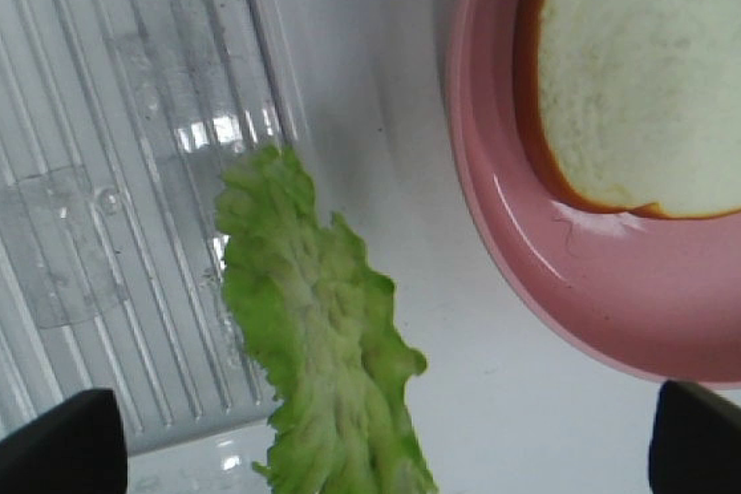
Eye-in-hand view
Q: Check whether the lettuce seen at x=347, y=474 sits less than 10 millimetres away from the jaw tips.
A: No.
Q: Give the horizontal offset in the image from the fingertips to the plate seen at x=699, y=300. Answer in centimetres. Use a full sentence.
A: Centering the tool tip on the plate seen at x=699, y=300 calls for a sideways translation of 12 centimetres right.
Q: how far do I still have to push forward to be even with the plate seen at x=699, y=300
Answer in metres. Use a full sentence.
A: The gripper's remaining advance to be level with the plate seen at x=699, y=300 is 0.12 metres.
